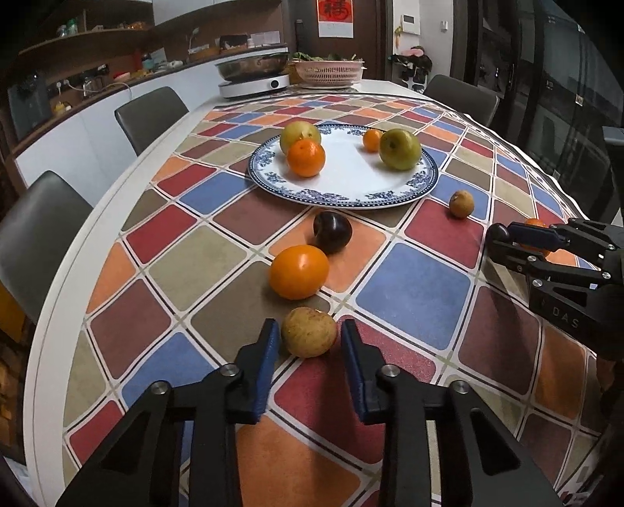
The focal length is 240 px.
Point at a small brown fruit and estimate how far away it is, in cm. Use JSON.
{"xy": [309, 332], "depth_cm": 11.2}
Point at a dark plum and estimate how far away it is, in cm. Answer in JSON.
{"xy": [332, 231], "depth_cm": 15.9}
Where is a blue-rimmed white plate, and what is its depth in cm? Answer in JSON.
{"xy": [351, 187], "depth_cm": 22.0}
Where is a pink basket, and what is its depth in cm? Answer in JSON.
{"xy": [330, 72], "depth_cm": 56.3}
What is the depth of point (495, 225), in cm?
15.7
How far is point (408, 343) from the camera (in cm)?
12.6
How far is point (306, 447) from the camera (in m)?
0.09
